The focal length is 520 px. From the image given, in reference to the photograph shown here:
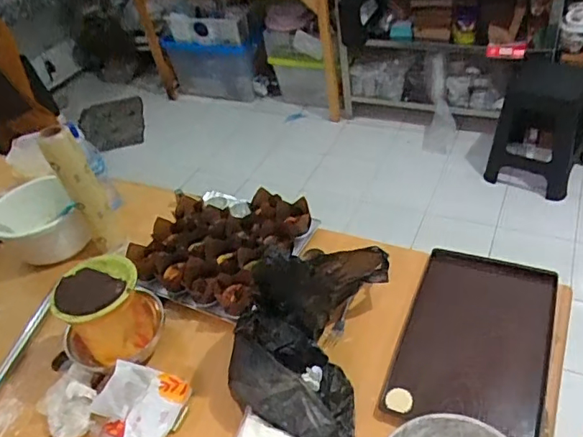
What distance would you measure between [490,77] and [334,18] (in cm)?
94.3

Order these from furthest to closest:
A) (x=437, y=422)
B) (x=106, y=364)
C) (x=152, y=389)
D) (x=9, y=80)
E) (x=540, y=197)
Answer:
(x=540, y=197)
(x=9, y=80)
(x=106, y=364)
(x=152, y=389)
(x=437, y=422)

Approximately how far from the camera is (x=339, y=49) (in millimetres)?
2352

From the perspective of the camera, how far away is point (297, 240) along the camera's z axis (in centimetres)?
111.5

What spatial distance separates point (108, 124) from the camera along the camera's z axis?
273.9 centimetres

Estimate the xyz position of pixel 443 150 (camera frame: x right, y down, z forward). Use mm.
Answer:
(839, -374, 2813)

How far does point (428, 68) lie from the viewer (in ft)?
7.250

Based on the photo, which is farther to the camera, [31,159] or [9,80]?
[9,80]

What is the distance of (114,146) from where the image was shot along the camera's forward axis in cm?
280.1

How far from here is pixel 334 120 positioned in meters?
2.585

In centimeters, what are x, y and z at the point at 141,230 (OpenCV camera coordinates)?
(-34.5, 2.7, 122.8)

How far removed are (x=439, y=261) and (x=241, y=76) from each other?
6.042 ft

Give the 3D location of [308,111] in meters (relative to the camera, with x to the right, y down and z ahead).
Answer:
(0.089, -0.540, 2.634)

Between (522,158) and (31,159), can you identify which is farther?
(522,158)

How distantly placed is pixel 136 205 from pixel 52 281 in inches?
9.72

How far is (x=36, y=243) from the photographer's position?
111.5 cm

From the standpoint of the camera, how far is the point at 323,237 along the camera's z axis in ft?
3.608

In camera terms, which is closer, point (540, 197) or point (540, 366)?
point (540, 366)

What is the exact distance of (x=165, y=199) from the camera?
1.237 meters

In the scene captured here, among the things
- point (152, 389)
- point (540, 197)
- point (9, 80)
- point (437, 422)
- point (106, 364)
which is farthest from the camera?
point (540, 197)

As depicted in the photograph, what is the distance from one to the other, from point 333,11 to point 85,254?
156.8 cm

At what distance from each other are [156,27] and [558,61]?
6.525 feet

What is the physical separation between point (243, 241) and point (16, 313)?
47.8 cm
